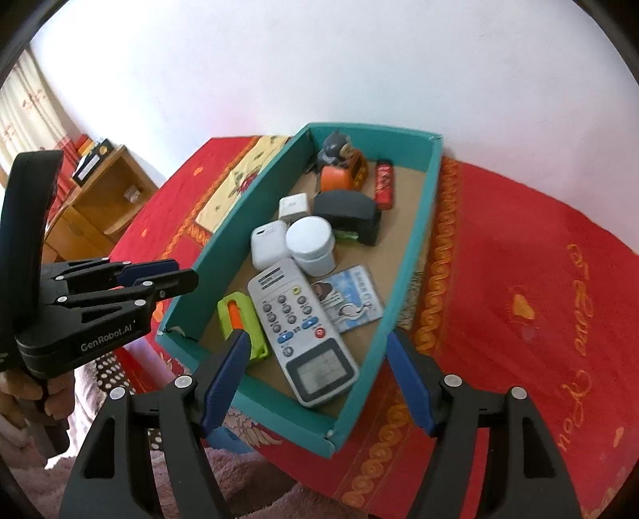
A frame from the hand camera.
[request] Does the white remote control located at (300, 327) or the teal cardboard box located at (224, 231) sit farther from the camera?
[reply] Farther: the teal cardboard box
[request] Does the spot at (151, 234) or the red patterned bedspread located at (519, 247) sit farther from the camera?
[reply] Farther: the spot at (151, 234)
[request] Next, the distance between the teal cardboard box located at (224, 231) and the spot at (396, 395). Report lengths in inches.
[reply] About 9.4 inches apart.
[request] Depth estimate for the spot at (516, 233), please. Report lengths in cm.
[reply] The depth is 21.7 centimetres.
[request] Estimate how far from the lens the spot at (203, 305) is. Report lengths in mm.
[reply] Close to 254 millimetres.
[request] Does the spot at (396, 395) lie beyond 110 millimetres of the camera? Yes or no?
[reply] yes
